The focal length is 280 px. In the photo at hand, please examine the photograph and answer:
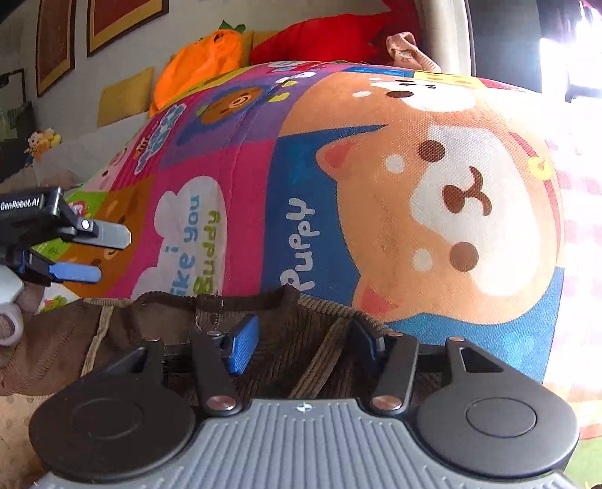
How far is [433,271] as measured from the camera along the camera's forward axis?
0.147m

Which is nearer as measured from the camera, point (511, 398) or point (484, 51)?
point (511, 398)

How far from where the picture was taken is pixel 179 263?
0.876 ft

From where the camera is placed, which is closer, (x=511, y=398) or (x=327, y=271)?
(x=511, y=398)

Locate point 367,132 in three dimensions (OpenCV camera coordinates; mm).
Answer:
(47, -92, 199)

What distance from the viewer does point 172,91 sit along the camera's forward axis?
86.7 centimetres

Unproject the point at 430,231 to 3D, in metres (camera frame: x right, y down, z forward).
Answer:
(0.074, -0.013, 0.154)

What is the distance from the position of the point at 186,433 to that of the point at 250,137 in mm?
275

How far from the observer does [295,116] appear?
253 millimetres

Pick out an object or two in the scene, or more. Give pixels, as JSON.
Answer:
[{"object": "brown corduroy garment", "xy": [286, 339]}]

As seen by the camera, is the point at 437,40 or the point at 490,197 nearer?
the point at 490,197

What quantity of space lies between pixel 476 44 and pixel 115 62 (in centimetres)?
169.5

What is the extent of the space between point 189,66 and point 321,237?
43.12 inches

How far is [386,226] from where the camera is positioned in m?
0.168

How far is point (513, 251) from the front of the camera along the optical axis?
0.127m

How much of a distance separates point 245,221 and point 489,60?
0.674 m

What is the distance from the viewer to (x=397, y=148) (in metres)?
0.180

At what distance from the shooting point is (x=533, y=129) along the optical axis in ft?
0.465
